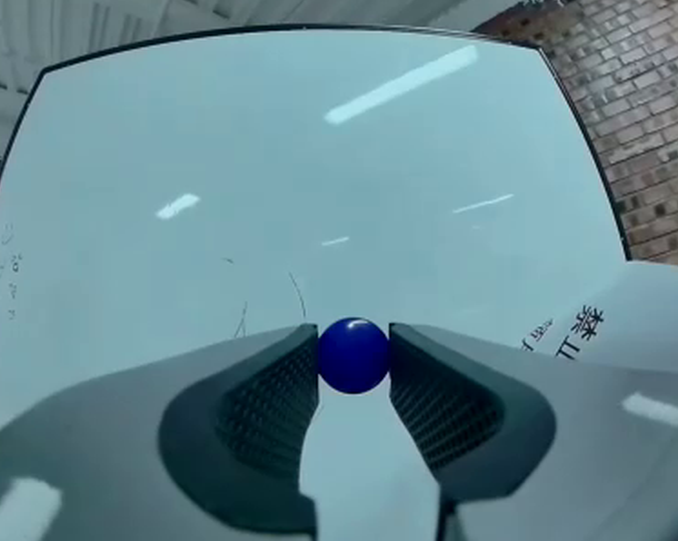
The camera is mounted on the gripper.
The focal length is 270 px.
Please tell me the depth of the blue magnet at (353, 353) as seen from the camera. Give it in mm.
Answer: I'd say 116 millimeters.
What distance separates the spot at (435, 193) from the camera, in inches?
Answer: Estimated at 14 inches.
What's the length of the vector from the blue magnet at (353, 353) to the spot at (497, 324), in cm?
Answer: About 30 centimeters, straight-line.
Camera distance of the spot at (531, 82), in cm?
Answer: Close to 38 centimeters.
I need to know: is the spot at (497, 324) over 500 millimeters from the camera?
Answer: no
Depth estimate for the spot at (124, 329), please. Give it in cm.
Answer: 31 centimeters, roughly.
